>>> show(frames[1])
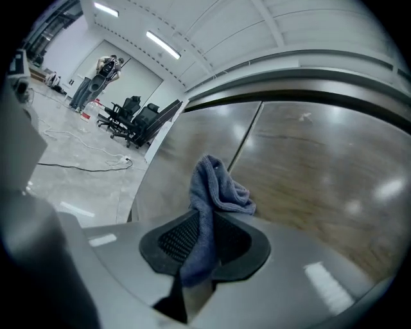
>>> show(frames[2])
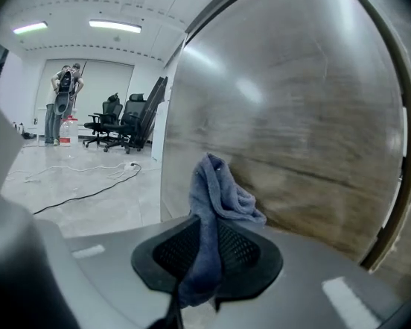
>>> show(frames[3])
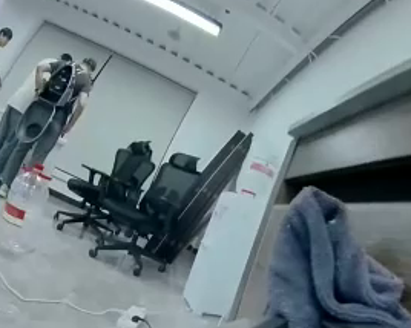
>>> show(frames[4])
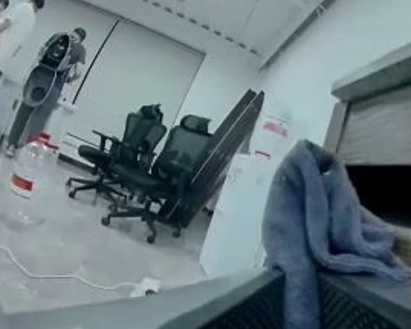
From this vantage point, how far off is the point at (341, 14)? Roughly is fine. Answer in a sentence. The estimated depth of the point at (341, 14) from the camera is 54 inches.
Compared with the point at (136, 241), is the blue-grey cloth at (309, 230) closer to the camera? Yes
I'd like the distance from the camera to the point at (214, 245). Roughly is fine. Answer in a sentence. The camera is separated from the point at (214, 245) by 55 inches.
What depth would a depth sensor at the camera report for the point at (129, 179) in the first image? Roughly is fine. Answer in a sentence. From the lens, the point at (129, 179) in the first image is about 30 inches away.
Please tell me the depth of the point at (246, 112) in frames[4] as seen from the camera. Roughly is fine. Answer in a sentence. By my estimate, the point at (246, 112) in frames[4] is 93 inches from the camera.
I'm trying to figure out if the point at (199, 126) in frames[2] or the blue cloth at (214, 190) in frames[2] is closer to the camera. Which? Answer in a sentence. Between the point at (199, 126) in frames[2] and the blue cloth at (214, 190) in frames[2], the one that comes first in depth is the blue cloth at (214, 190) in frames[2].
